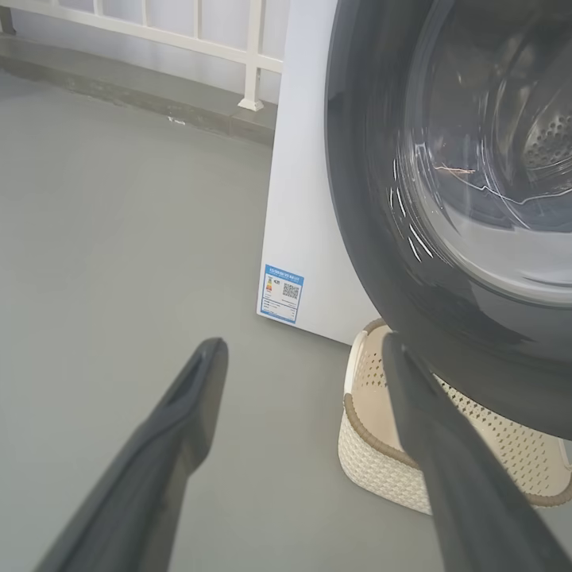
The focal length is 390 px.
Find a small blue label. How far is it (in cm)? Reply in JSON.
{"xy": [282, 283], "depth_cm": 59.4}
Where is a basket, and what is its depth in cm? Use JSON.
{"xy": [381, 469], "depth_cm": 41.4}
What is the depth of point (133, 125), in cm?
121.6
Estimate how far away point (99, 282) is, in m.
0.66
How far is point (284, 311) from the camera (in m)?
0.63
